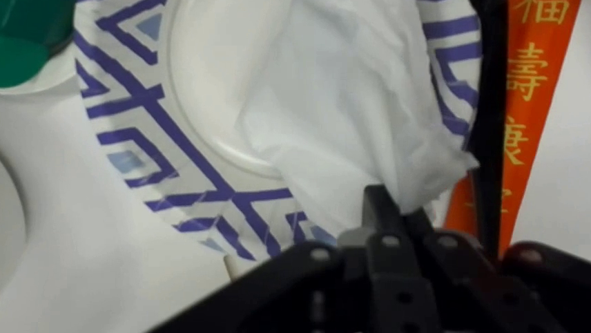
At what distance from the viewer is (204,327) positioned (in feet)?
0.313

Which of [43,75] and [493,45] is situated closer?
[493,45]

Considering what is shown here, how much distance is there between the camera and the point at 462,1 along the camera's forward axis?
160 mm

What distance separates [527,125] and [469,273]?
0.338ft

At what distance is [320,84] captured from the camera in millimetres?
170

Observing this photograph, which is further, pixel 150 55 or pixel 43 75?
pixel 43 75

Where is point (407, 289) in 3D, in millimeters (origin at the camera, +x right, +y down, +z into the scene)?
(22, 24, 100)

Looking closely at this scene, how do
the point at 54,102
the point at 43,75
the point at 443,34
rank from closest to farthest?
the point at 443,34
the point at 43,75
the point at 54,102

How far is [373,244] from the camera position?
0.126m

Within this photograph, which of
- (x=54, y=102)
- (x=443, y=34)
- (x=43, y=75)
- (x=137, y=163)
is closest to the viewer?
(x=443, y=34)

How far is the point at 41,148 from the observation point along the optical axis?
257 millimetres

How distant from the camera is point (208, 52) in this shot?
21.0 centimetres

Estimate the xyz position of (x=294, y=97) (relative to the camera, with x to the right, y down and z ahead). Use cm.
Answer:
(0.0, -2.4, 17.8)

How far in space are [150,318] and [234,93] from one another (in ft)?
0.454

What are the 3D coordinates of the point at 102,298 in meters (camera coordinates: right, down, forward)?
(-0.106, 0.072, 0.279)

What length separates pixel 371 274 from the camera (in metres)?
0.107

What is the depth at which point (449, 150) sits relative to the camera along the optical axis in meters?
0.157

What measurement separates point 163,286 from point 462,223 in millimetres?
154

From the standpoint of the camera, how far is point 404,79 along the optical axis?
155 millimetres

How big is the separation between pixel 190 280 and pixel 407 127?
0.153 m

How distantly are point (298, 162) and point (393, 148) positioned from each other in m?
0.038

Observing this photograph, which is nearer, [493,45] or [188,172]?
[493,45]

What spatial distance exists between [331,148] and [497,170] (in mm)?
66
